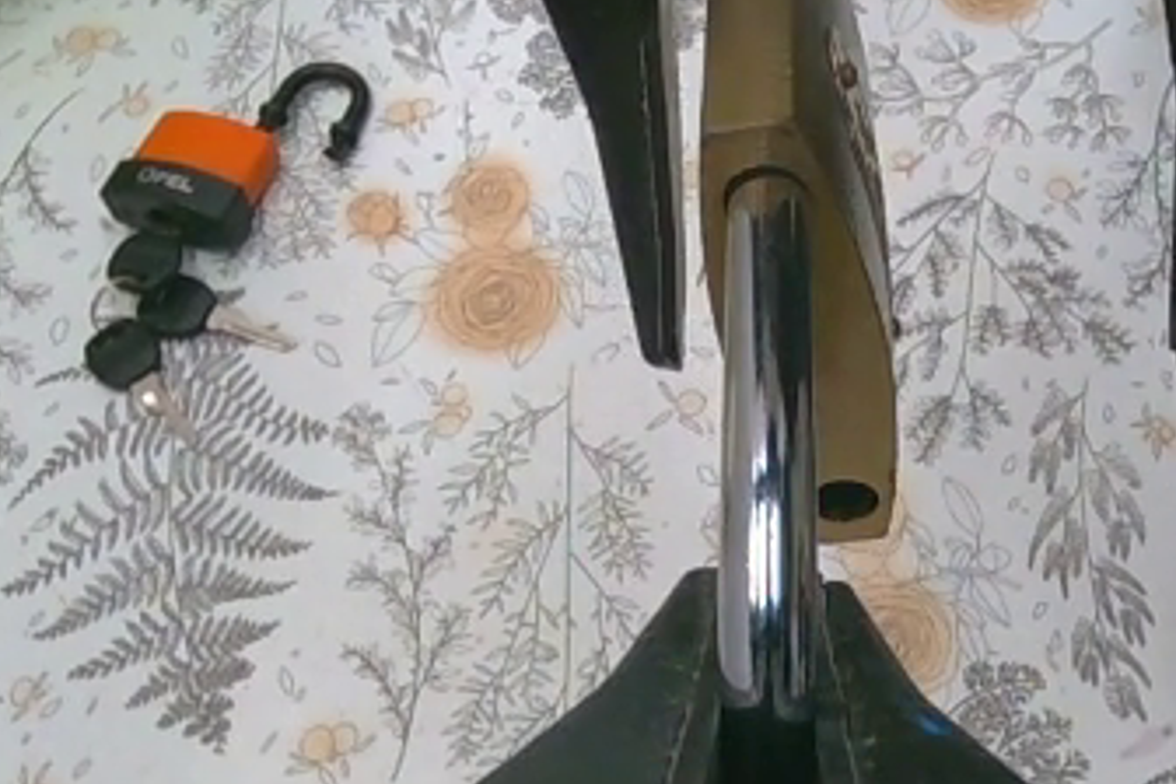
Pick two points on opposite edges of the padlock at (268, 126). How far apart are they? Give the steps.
Physical size ≈ 9.3 cm
Edge pixels: (141, 228), (344, 67)
Apparent size = √((344 − 141)² + (228 − 67)²) = 259 px
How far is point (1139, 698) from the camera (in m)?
0.390
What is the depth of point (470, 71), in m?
0.497
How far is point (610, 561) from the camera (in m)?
0.411
